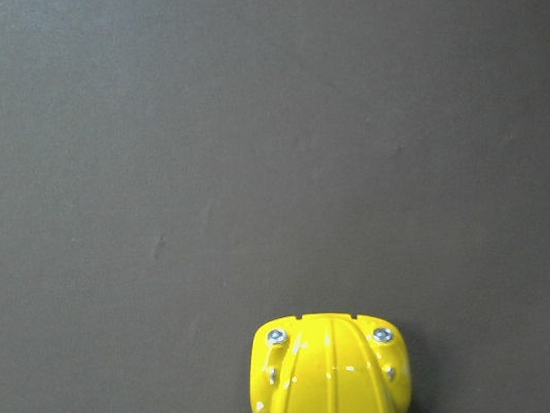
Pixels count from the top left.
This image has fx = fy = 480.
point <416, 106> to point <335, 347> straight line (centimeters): 10.4
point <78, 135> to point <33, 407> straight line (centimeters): 10.4
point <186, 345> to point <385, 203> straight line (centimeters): 9.4
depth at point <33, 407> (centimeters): 18.3
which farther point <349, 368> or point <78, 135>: point <78, 135>
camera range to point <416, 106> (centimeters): 19.3
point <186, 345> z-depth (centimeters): 18.4
